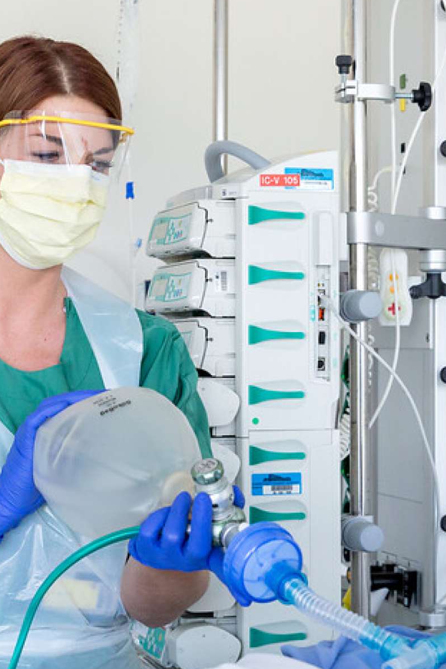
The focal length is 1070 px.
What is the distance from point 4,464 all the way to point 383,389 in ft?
4.58

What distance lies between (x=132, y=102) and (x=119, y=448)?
2.89ft

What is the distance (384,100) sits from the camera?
2328 mm

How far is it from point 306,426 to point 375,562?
640mm

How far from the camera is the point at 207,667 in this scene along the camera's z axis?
2.22m

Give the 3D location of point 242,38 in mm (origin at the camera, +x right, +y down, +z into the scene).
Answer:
(82, -1219, 4402)

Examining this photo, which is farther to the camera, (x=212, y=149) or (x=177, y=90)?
(x=177, y=90)

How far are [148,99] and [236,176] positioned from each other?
2001 mm

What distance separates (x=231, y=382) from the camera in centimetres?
232

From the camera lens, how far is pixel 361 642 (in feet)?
3.38

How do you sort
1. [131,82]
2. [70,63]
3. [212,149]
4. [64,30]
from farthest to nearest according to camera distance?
[64,30] > [212,149] > [131,82] > [70,63]

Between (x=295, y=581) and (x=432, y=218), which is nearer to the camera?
(x=295, y=581)

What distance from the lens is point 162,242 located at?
8.13 ft

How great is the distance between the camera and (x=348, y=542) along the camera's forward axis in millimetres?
2320

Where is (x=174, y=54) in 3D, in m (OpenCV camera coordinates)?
(-0.20, -1.13, 4.30)

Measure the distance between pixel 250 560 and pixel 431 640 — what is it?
196mm

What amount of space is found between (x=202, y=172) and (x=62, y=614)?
9.73 feet

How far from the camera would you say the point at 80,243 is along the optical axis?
5.86ft

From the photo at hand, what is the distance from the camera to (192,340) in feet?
7.61

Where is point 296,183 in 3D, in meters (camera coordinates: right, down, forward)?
(0.16, -0.32, 2.28)

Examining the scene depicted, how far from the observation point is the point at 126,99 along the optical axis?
2026 mm

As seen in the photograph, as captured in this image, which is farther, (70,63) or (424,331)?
(424,331)

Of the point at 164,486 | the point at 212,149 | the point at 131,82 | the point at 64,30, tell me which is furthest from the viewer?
the point at 64,30
